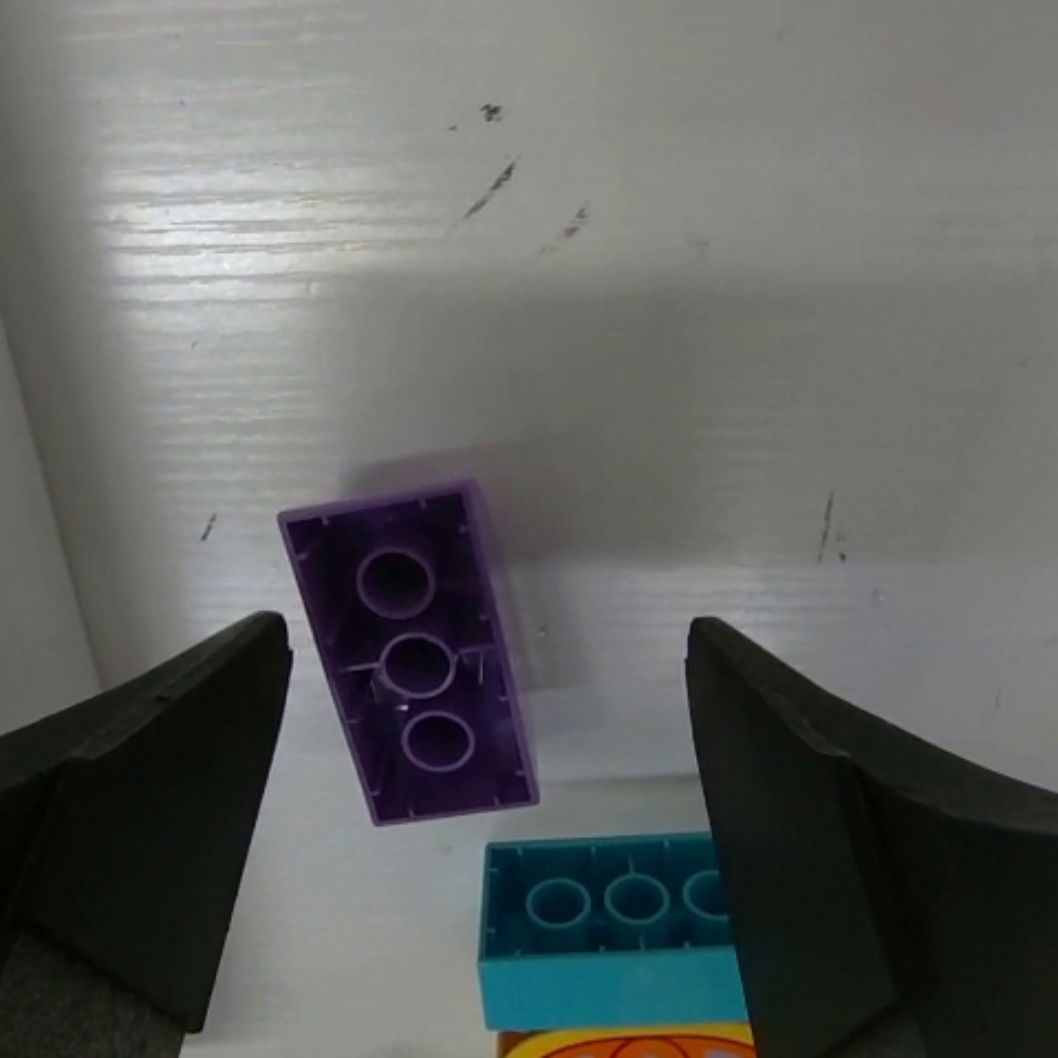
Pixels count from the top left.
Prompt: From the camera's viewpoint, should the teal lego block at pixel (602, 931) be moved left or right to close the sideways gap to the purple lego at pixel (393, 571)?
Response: left

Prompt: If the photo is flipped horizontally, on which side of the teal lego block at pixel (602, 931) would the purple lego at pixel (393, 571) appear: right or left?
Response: right

